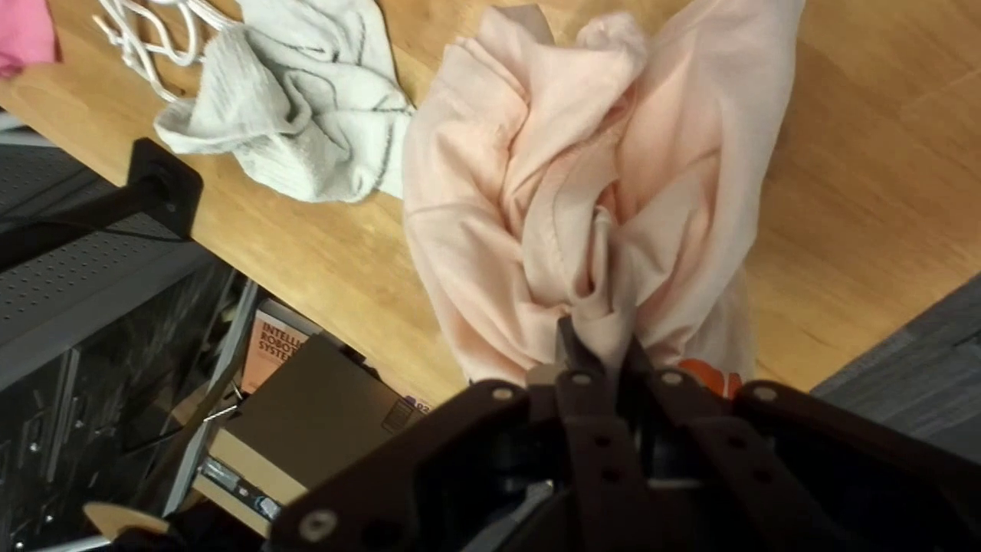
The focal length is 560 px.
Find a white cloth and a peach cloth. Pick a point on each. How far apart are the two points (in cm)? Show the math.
White cloth: at (301, 106), depth: about 43.4 cm
Peach cloth: at (542, 240), depth: about 16.3 cm
Offset across the image: about 20.4 cm
Depth offset = 43.4 - 16.3 = 27.1 cm
Total distance = sqrt(offset across the image^2 + depth offset^2) = sqrt(20.4^2 + 27.1^2) = 33.9 cm
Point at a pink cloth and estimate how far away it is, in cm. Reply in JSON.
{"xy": [21, 52], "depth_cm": 53.0}
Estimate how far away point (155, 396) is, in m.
1.76
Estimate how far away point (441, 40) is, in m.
0.42
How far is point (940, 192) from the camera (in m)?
0.37
